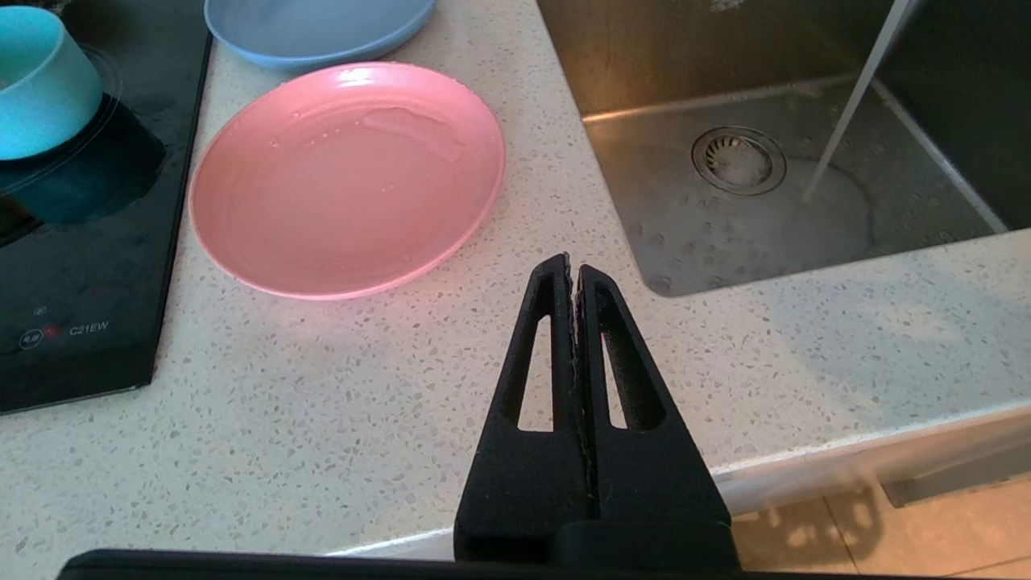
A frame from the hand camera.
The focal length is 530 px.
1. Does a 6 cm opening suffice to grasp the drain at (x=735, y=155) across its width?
no
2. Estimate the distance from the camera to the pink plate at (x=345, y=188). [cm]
Estimated at 36.3 cm.
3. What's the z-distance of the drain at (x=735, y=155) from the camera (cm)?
67.2 cm or so.
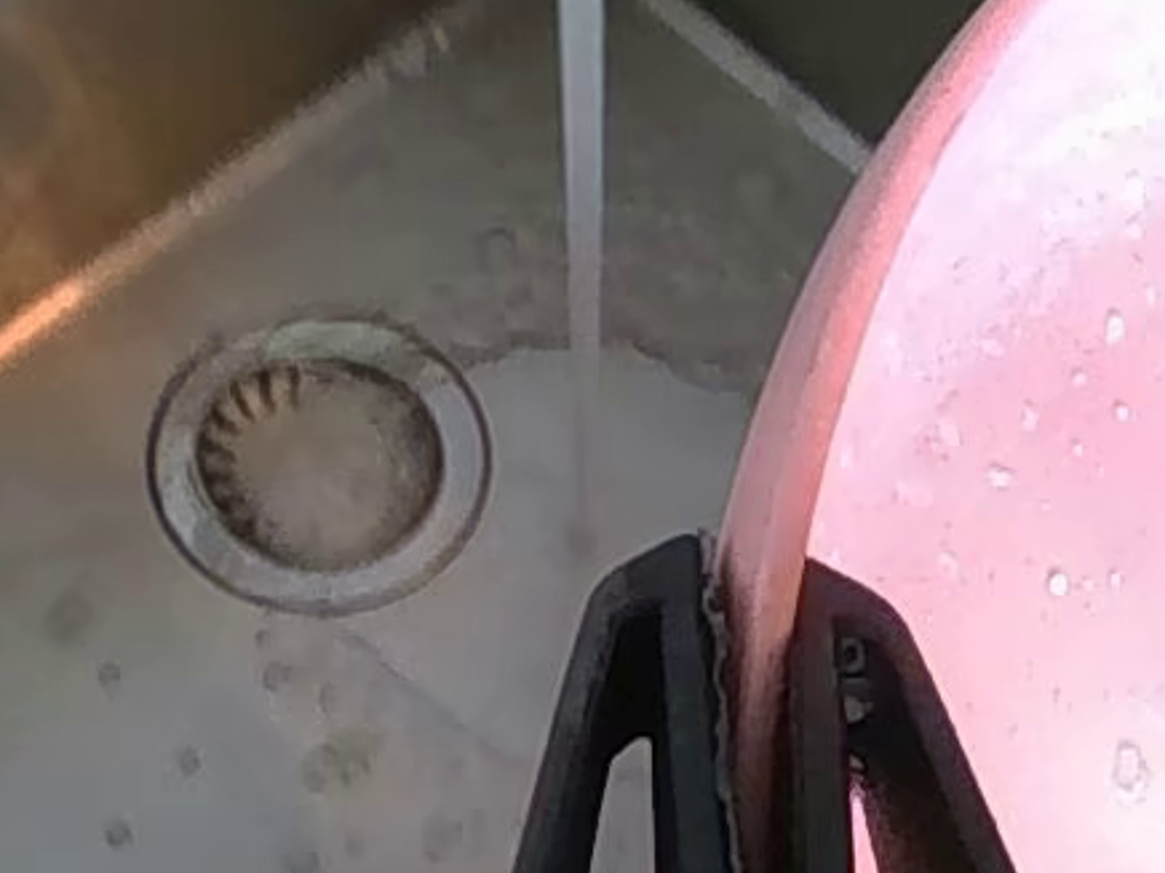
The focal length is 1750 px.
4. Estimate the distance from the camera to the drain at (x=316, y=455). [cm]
Estimated at 62.5 cm.
